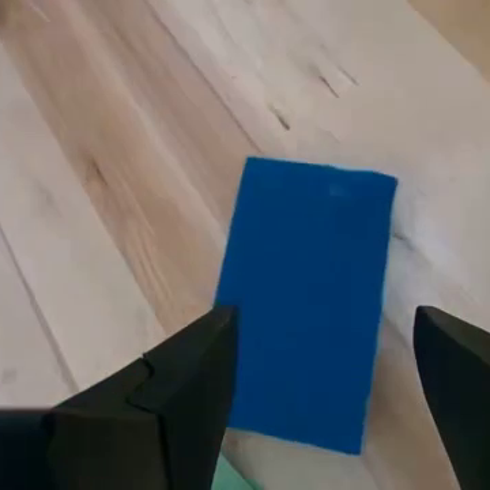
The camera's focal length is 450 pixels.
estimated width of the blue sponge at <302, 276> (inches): 2.4
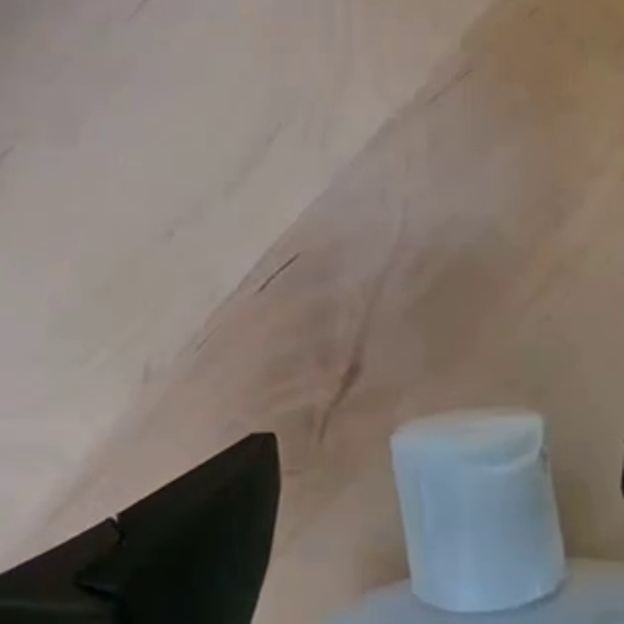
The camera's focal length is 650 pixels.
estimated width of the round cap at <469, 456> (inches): 1.1
